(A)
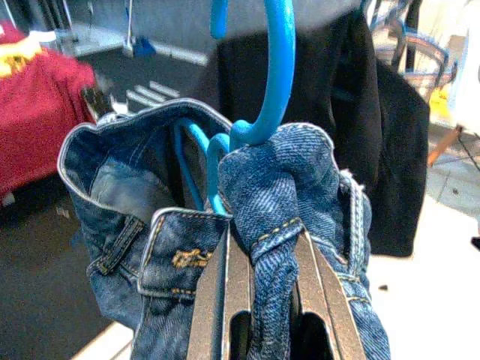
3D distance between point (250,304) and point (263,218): 0.9 inches
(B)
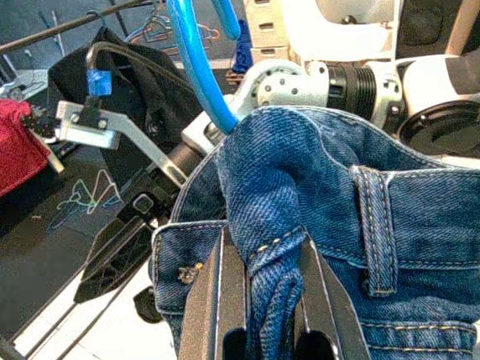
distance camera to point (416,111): 12.1 inches
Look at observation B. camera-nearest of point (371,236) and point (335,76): Point (371,236)
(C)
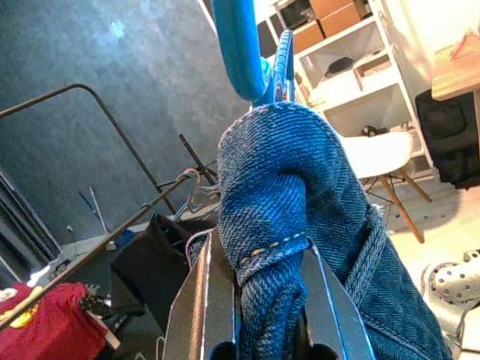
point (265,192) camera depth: 3.1 inches
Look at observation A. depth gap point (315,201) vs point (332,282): 1.3 inches
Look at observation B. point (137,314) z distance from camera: 44.4 inches
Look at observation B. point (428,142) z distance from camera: 12.6 inches
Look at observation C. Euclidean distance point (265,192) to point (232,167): 0.4 inches
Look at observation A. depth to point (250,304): 2.7 inches
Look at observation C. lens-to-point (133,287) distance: 39.4 inches
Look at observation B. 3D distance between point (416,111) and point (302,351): 11.7 inches
